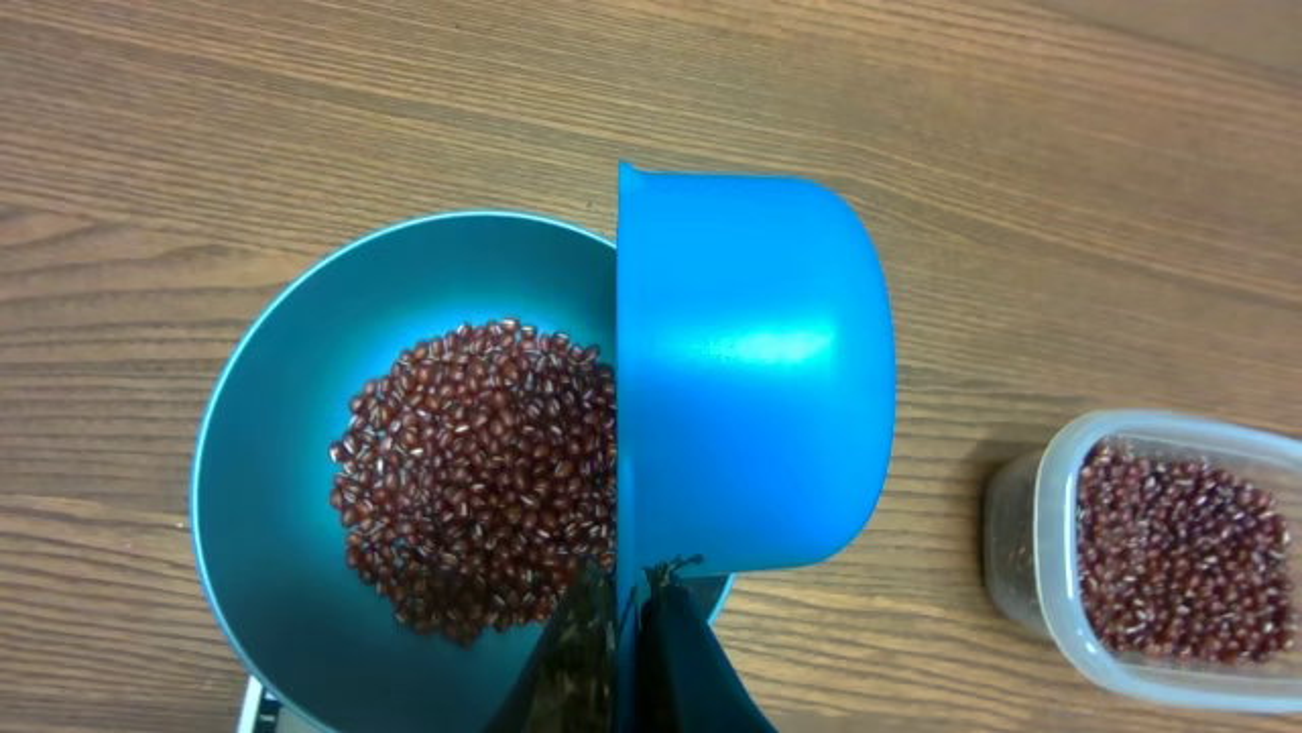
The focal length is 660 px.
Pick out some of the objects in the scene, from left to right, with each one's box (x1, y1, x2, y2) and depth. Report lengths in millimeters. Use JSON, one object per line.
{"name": "teal bowl", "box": [191, 212, 616, 733], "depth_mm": 203}
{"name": "clear plastic container", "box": [985, 411, 1302, 713], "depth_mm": 290}

